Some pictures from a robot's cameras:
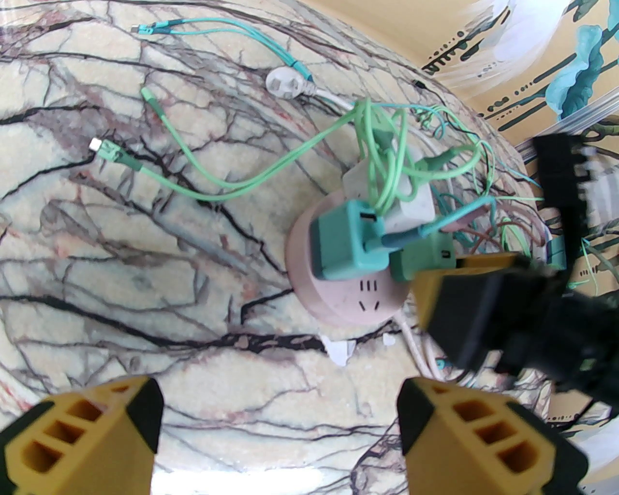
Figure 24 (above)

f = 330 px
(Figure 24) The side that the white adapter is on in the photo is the right.
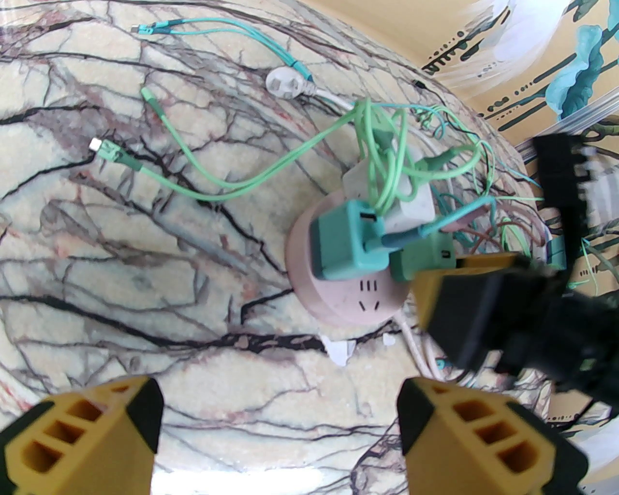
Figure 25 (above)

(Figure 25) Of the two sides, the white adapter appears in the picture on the right.
